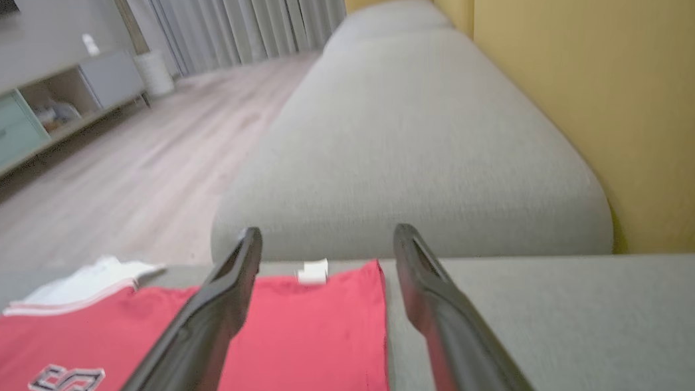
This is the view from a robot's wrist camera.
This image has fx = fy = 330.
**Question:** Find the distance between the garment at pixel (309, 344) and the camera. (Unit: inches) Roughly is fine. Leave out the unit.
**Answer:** 9

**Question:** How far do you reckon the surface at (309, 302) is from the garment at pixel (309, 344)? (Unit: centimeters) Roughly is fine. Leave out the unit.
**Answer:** 4

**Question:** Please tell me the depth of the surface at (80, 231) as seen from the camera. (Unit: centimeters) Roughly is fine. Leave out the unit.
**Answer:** 118

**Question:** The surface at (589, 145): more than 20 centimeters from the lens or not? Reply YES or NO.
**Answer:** YES.

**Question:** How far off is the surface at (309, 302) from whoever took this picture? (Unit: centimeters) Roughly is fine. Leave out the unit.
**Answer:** 27

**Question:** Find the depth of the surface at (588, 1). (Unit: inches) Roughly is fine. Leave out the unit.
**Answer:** 19

